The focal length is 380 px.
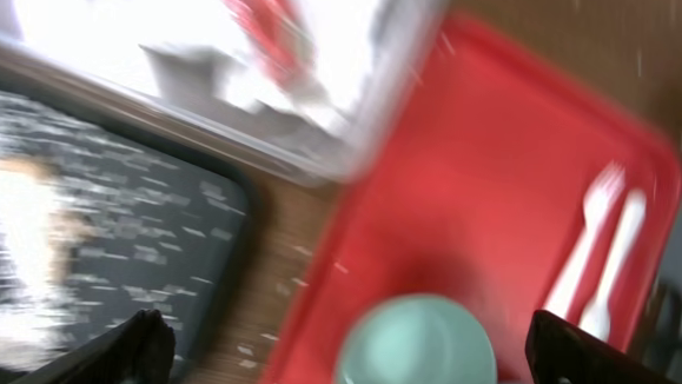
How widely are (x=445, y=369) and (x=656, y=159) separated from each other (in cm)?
28.6

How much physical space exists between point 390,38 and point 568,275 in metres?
0.257

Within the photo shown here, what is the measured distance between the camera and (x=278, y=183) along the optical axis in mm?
290

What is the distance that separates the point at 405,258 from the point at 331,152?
0.343ft

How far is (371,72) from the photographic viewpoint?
0.294 metres

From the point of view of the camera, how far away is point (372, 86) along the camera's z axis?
11.65 inches

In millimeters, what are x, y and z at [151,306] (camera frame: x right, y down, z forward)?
(-134, 81, 271)

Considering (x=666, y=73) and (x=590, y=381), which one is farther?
(x=666, y=73)

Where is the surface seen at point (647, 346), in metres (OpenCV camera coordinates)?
(0.296, 0.150, 0.356)

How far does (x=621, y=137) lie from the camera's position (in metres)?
0.352

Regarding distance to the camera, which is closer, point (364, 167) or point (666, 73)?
point (364, 167)

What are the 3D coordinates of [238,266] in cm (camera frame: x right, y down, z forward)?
(-7.5, 5.5, 28.4)

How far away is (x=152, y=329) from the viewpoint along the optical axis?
0.088 m

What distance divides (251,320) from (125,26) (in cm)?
22.8

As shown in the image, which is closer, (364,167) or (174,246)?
(174,246)

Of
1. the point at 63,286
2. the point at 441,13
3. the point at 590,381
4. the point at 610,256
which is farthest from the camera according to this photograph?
the point at 610,256

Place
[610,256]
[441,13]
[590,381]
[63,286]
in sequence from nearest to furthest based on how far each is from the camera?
[590,381] < [63,286] < [441,13] < [610,256]

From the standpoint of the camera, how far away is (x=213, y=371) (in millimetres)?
280

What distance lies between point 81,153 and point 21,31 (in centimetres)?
8.7

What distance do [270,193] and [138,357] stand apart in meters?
0.210

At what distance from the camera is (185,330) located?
276 mm

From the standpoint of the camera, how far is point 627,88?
36.0 centimetres

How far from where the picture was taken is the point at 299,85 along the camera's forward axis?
0.260 meters
